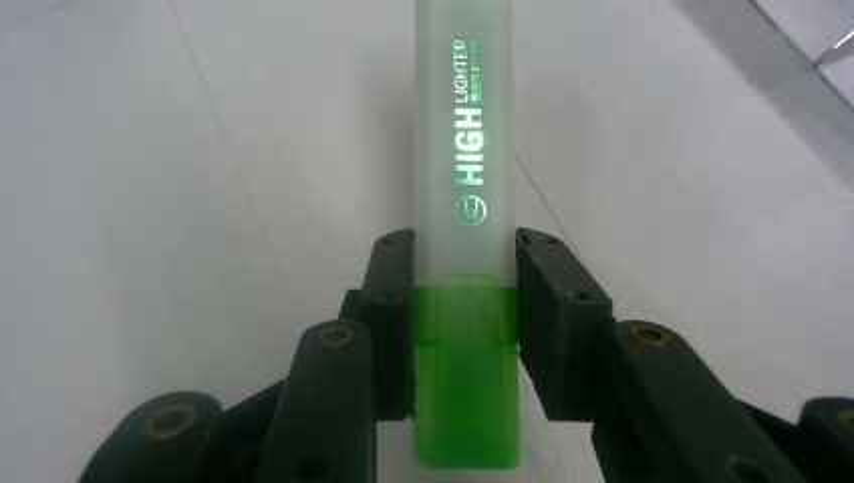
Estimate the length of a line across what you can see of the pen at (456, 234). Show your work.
True span: about 2.0 cm
Edges: (415, 234), (514, 234)
Apparent span = 514 - 415 = 99 px
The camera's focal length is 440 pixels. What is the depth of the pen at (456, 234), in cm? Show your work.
Depth = focal length * true span / apparent span = 440 * 2.0 / 99 = 8.9 cm
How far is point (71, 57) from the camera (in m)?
0.18
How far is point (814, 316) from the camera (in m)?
0.14
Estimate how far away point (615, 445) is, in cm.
6.6
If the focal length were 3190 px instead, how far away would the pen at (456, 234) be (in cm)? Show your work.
Depth = focal length * true span / apparent span = 3190 * 2.0 / 99 = 64.4 cm
